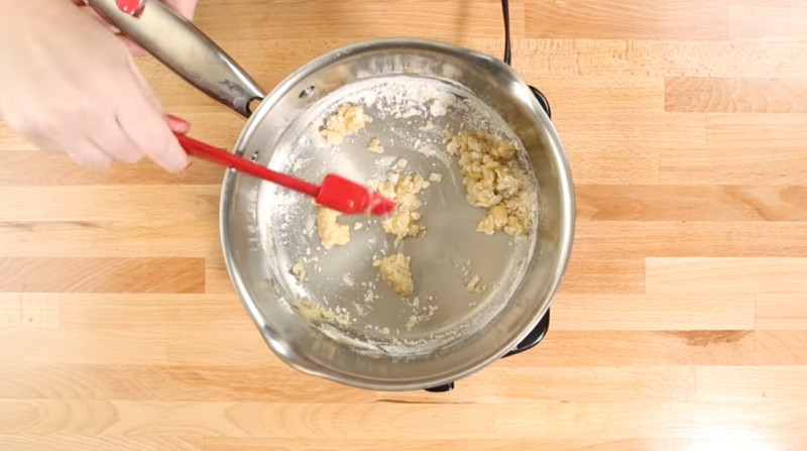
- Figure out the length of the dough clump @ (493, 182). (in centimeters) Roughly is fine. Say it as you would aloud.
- nine centimetres
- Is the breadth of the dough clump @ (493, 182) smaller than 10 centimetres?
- yes
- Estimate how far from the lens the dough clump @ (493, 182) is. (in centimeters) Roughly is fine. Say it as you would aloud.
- eighty-two centimetres
